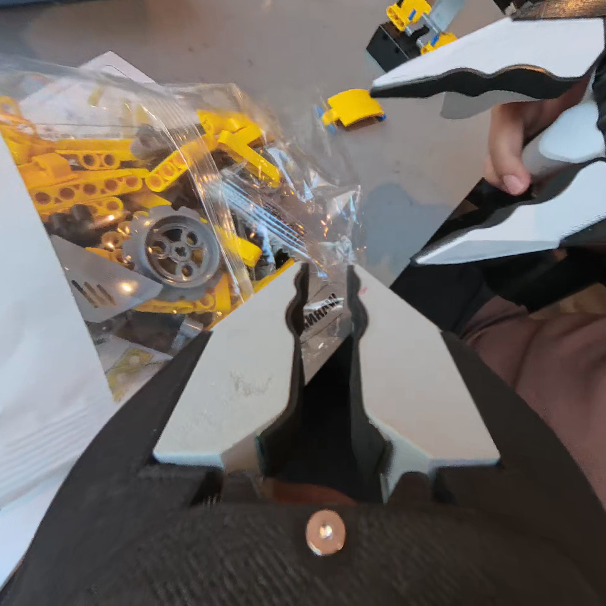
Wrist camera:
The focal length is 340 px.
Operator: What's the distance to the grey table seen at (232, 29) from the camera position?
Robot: Maybe 10.1 in.
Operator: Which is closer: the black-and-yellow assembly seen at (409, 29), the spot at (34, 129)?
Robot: The spot at (34, 129) is closest.
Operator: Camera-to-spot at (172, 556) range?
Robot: Roughly 2.0 in from the viewpoint.
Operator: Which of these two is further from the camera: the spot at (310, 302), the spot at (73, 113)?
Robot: The spot at (310, 302).
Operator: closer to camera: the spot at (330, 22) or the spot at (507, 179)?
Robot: The spot at (507, 179), it seems.
